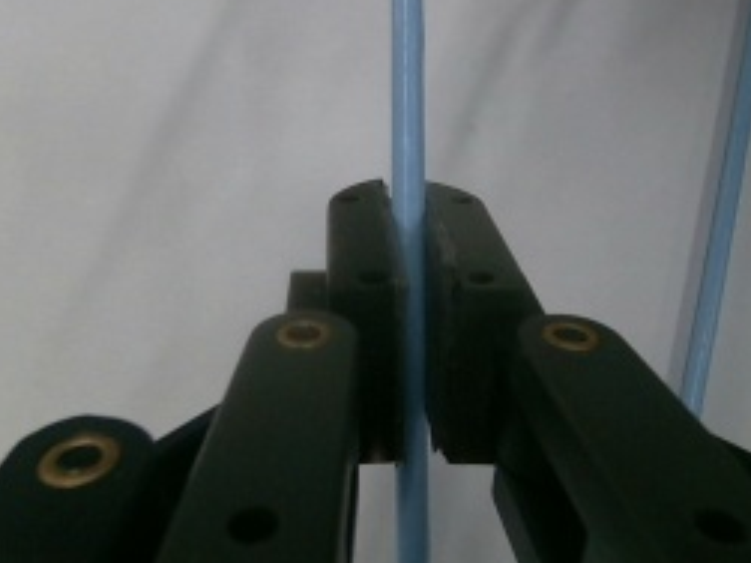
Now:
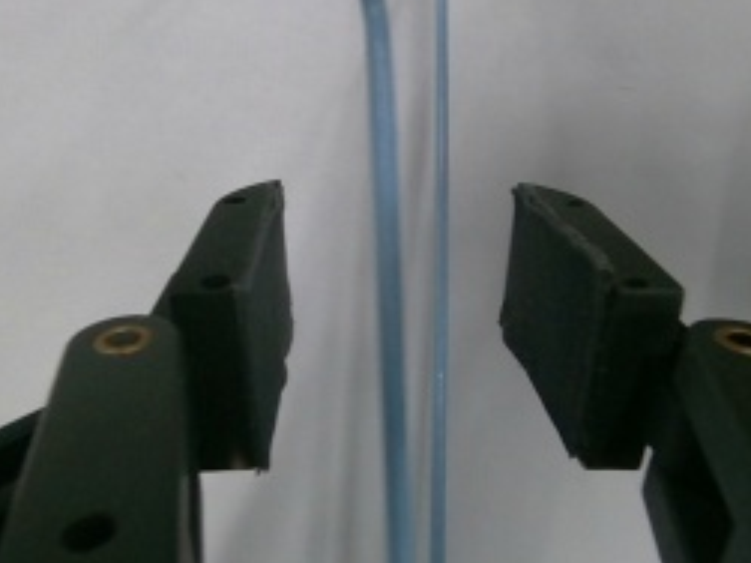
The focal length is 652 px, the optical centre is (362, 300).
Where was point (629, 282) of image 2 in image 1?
on the gripper
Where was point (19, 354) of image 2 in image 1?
hidden
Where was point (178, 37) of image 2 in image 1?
out of view
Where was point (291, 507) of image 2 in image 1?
out of view
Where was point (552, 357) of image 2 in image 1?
on the gripper
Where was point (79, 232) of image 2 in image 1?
hidden
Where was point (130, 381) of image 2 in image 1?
on the gripper
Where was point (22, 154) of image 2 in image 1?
[267, 134]
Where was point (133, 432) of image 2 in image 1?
on the gripper
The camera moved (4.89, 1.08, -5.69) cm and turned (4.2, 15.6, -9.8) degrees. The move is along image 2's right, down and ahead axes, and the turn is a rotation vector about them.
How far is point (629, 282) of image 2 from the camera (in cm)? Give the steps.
Match in image 1: it moves with the camera, so can't triangulate
Depth by eye ~ 8.3 cm
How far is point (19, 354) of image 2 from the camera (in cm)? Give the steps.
Match in image 1: hidden, so can't triangulate
Depth by eye ~ 18.1 cm
